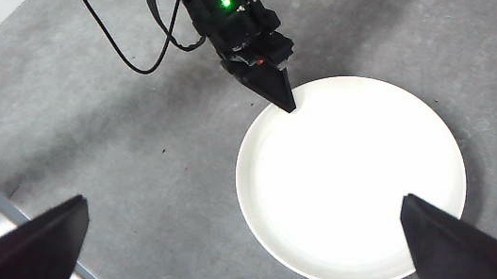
- TCP advance needed to reach the white plate @ [350, 178]: 0.264 m
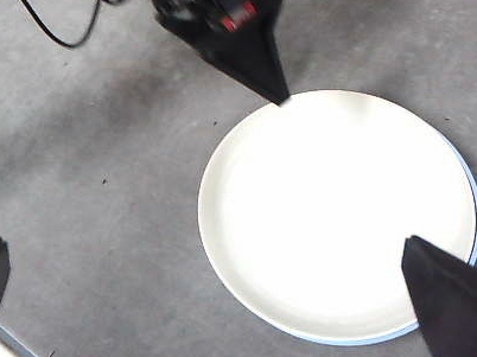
- TCP advance needed to reach the white plate @ [338, 211]: 0.267 m
